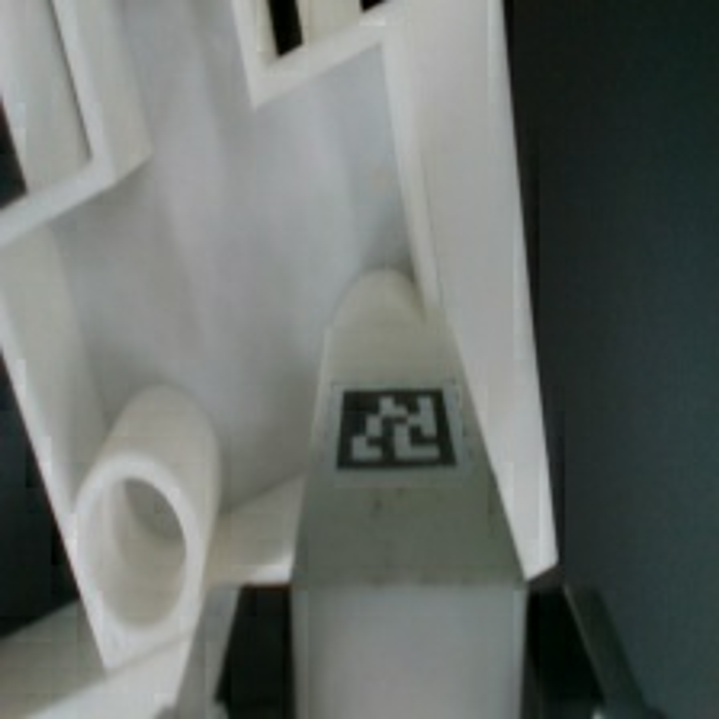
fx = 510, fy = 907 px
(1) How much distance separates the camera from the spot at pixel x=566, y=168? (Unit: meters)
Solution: About 0.150 m.
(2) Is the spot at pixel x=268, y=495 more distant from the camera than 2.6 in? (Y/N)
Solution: Y.
